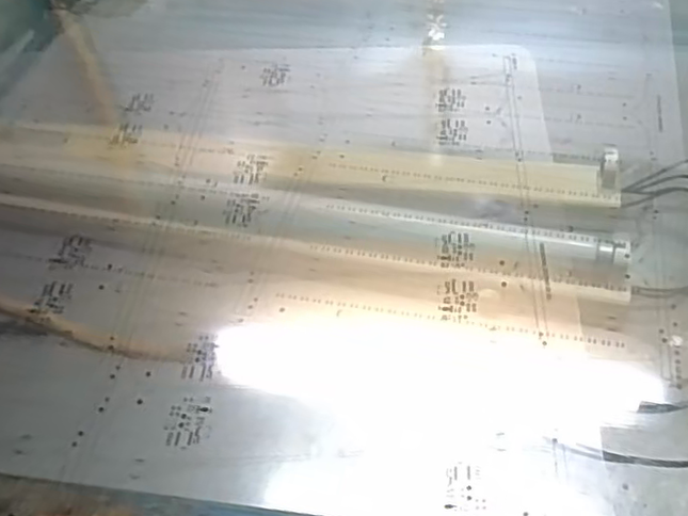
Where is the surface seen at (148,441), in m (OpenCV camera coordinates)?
(-0.084, 0.080, 0.316)

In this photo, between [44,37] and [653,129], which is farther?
[44,37]

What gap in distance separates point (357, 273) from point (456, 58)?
0.20m

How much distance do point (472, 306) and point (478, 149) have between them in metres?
0.12

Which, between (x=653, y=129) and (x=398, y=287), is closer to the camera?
(x=398, y=287)

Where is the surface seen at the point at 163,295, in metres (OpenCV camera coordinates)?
(-0.092, 0.018, 0.367)

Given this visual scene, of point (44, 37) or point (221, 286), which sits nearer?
point (221, 286)

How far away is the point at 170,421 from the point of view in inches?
12.65

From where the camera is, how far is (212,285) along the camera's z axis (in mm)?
368

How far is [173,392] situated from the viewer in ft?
1.08

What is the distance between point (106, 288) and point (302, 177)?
0.409 ft

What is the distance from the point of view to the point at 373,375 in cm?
32.2

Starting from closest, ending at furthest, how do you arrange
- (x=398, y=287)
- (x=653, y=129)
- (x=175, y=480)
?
1. (x=175, y=480)
2. (x=398, y=287)
3. (x=653, y=129)

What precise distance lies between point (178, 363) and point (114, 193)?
0.13 meters

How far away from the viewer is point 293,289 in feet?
1.18

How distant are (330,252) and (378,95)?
0.460 ft

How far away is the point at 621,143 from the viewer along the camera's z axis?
1.317 feet

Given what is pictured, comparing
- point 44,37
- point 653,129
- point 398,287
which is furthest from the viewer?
point 44,37

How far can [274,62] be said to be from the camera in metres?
0.49

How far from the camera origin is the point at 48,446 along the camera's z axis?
1.073ft

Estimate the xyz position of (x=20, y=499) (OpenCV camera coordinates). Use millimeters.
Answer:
(-135, 102, 313)

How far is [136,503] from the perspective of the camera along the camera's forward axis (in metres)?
0.31

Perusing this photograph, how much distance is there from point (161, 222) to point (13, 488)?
5.97 inches
